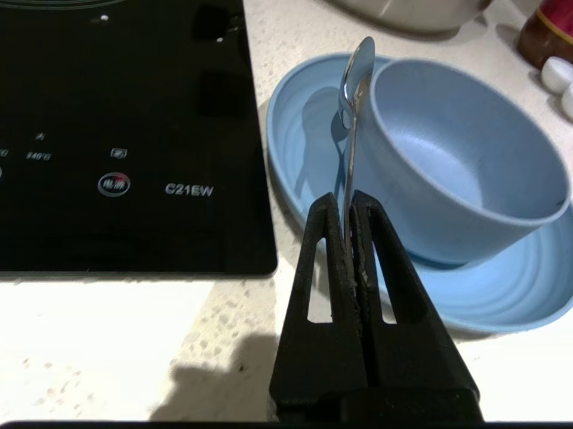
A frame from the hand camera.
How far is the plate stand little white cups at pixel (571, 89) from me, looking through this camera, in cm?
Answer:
35.5 centimetres
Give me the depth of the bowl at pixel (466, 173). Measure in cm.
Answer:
24.5 centimetres
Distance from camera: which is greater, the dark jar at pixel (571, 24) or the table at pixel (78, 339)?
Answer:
The dark jar
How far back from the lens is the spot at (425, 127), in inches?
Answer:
9.8 inches
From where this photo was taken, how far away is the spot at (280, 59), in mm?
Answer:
283 millimetres
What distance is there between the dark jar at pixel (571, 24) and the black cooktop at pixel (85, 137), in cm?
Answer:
47.5 centimetres
